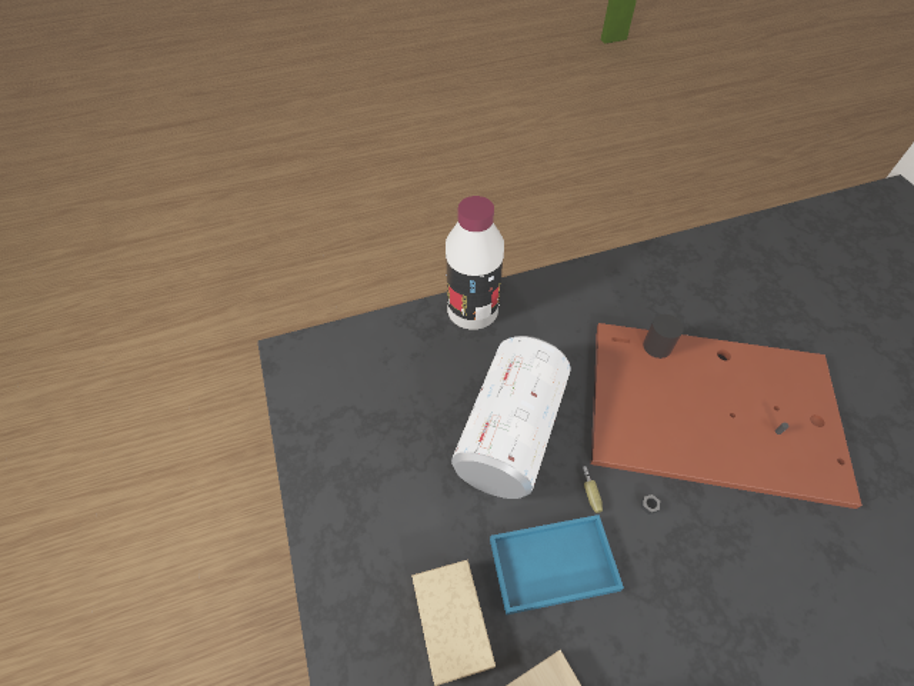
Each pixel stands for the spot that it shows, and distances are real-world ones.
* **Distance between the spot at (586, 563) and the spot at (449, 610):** 0.110 m
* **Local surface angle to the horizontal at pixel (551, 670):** 0°
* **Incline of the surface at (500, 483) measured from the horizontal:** 90°
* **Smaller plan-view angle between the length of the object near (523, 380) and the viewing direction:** 22°
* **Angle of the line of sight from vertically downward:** 35°
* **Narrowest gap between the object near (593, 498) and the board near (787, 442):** 0.007 m
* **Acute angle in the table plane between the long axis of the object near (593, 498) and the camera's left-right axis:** 80°
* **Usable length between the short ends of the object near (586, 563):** 0.081 m
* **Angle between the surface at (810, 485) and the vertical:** 90°
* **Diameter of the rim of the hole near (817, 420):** 0.012 m
